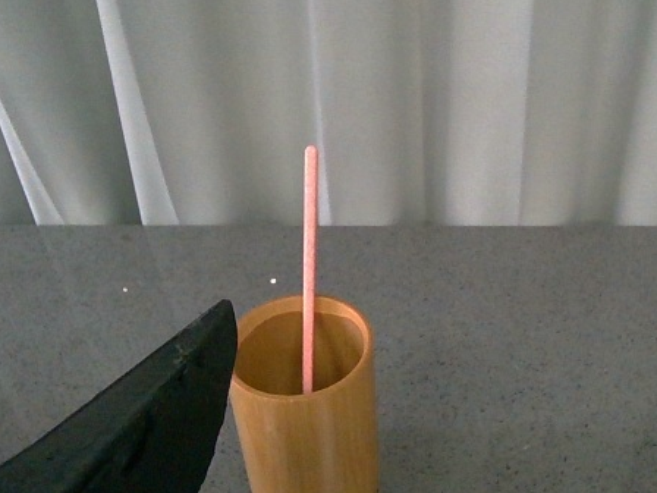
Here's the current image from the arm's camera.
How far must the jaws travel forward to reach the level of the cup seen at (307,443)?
11.9 cm.
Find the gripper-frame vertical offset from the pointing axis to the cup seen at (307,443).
19.9 cm down.
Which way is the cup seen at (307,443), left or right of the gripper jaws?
Left.
